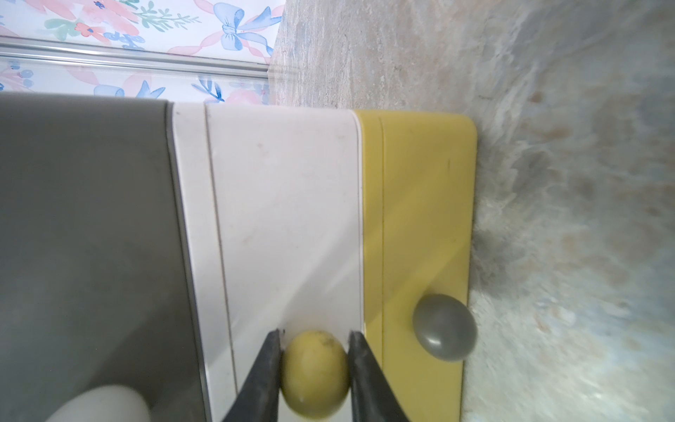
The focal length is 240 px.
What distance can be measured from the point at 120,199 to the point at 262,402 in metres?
0.073

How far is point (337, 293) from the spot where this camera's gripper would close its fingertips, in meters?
0.020

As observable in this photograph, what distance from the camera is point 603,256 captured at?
0.090 meters

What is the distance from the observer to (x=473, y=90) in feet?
0.429

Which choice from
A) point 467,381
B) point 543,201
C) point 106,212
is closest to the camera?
point 106,212

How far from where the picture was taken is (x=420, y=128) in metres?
0.100

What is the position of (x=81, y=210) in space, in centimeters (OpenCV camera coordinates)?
(-7.7, 0.0, 7.5)

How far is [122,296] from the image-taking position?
8.1 centimetres

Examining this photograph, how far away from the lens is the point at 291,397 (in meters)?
0.076

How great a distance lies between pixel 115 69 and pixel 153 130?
2.453 ft

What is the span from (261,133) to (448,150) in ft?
0.270

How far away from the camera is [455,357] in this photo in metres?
0.105

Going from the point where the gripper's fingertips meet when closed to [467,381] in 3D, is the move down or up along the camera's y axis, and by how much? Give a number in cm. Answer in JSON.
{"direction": "down", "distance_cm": 4.9}

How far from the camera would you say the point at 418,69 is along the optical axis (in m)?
0.166

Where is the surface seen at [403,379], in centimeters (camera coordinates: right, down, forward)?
(4.0, 7.9, 11.8)

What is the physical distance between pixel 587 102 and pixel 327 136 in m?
0.101

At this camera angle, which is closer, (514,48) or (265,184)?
(265,184)

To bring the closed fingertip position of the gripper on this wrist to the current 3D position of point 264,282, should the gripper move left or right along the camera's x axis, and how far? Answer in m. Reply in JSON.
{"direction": "left", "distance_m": 0.022}

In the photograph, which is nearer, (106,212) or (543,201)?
(106,212)

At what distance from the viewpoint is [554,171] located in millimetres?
101

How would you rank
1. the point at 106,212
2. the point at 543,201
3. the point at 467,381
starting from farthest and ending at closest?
the point at 467,381
the point at 543,201
the point at 106,212

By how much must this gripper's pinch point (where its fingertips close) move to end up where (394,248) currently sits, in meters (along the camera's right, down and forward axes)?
(0.030, -0.036, 0.007)

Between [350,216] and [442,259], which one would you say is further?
[442,259]

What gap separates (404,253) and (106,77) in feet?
2.651

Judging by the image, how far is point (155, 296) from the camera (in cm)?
8.2

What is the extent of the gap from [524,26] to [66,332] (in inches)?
8.44

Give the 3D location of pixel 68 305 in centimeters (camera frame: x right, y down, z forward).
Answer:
(-8.5, 2.9, 7.8)
